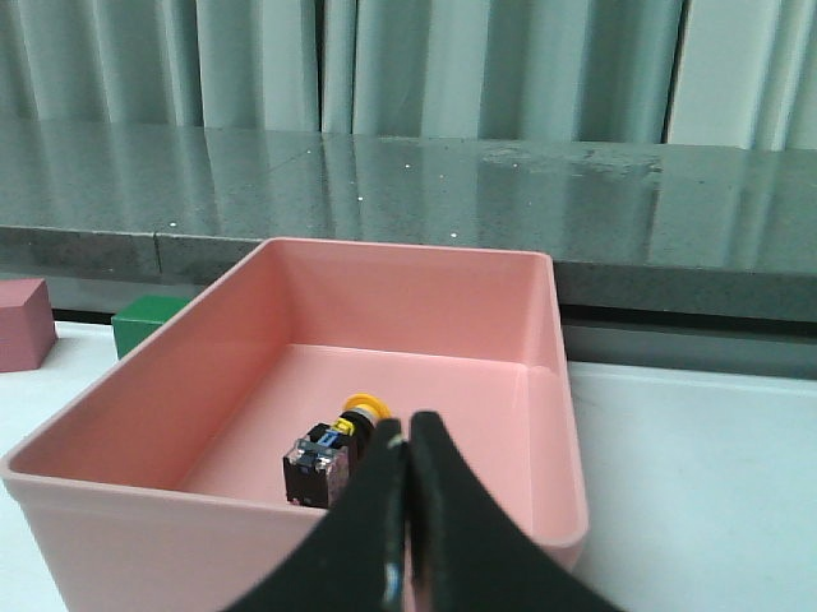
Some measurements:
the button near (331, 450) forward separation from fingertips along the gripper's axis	209 millimetres
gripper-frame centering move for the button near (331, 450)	left: 47 millimetres and down: 143 millimetres
